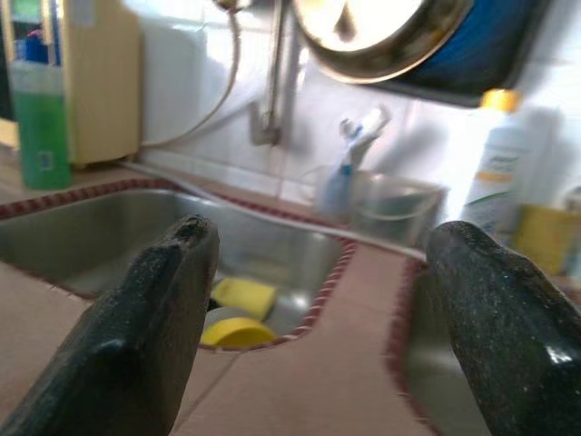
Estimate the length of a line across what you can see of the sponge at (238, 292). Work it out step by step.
Real size ~ 9.6 cm
Opposite edges: (217, 284), (271, 305)
Size in pixels = sqrt((271 - 217)**2 + (305 - 284)**2) = 58 px
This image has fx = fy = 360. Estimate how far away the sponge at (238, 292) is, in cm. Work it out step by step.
Depth = focal length * real size / size in pixels = 360 * 9.6 / 58 = 59.6 cm
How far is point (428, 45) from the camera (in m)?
0.46
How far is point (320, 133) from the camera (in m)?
0.61
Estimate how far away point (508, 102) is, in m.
0.44
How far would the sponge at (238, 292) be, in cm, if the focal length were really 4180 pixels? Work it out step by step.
Depth = focal length * real size / size in pixels = 4180 * 9.6 / 58 = 691.9 cm
